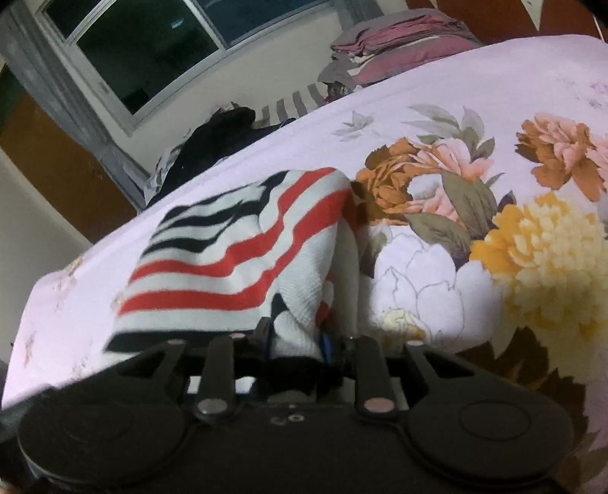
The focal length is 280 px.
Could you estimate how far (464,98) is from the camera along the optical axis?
0.799 feet

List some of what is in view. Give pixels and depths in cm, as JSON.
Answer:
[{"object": "flowered bedspread", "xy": [494, 113], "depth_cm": 20.8}]

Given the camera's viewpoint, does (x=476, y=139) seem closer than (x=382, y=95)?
Yes

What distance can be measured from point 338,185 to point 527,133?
0.193 m

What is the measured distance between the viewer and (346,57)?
2.597ft

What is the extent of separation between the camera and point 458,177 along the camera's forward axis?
0.641ft

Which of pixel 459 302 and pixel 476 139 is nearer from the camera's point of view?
pixel 459 302

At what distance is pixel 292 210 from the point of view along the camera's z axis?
17.4cm

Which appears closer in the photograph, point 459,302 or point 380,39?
point 459,302

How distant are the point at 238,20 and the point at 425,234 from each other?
178.3cm

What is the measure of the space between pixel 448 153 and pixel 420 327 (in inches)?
6.32

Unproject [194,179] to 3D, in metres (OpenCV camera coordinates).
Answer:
(-0.182, -0.139, 0.458)

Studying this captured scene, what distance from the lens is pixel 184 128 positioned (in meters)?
1.609

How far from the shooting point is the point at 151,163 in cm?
174.4

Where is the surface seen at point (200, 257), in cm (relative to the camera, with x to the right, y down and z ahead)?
(-8.2, -0.2, 22.6)

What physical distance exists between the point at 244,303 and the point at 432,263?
12.2 centimetres

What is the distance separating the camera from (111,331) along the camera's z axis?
1.066ft

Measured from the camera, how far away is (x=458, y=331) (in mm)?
137
